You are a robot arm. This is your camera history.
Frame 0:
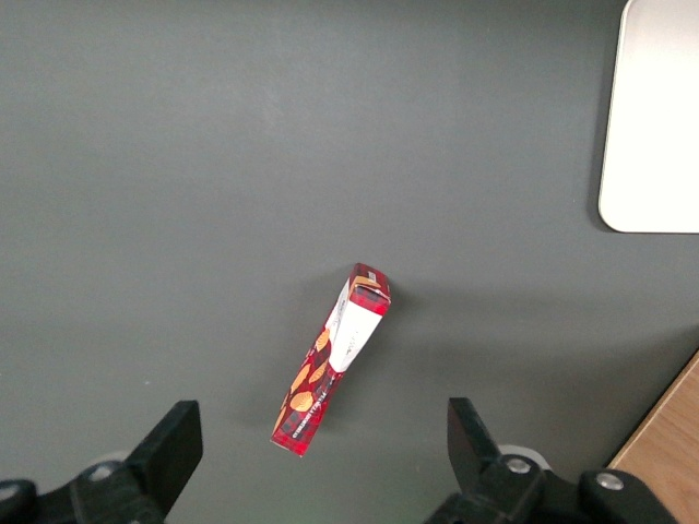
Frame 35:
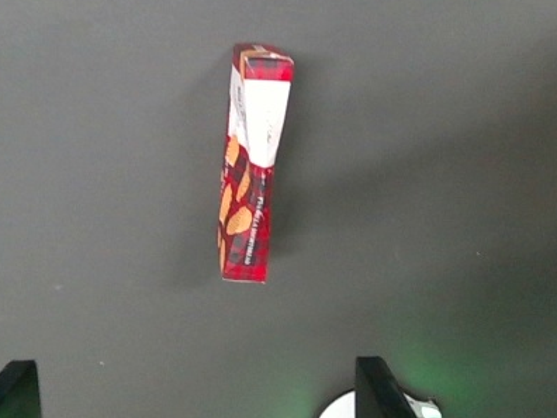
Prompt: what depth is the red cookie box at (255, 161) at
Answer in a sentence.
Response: In camera coordinates, the red cookie box at (255, 161) has a depth of 47.2 cm.

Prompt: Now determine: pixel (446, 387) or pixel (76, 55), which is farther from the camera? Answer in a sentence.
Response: Between pixel (446, 387) and pixel (76, 55), the more distant from the lens is pixel (446, 387).

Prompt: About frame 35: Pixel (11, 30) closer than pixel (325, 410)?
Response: Yes.

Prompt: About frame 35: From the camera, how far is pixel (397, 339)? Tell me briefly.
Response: The distance from the camera to pixel (397, 339) is 69.5 cm.

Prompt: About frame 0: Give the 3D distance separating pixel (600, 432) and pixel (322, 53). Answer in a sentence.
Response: The real-world distance between pixel (600, 432) and pixel (322, 53) is approximately 59.8 cm.

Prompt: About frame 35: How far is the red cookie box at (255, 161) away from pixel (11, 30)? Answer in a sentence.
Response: The 3D distance between the red cookie box at (255, 161) and pixel (11, 30) comes to 27.4 cm.

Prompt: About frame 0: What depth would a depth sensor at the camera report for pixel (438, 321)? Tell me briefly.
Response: The picture puts pixel (438, 321) at a depth of 54.4 cm.

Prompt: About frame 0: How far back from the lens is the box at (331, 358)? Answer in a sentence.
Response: In camera coordinates, the box at (331, 358) has a depth of 45.0 cm.

